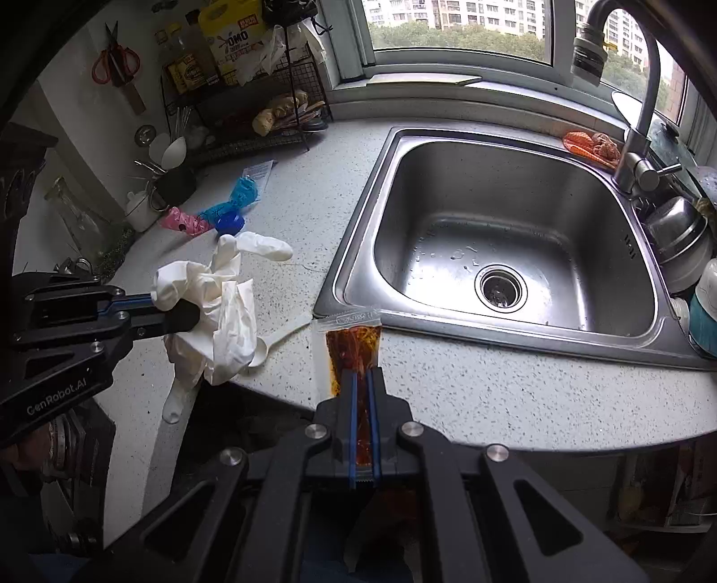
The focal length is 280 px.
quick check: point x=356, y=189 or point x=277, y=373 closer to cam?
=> point x=277, y=373
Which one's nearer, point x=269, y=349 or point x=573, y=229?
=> point x=269, y=349
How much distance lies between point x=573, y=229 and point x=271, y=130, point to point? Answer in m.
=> 0.603 m
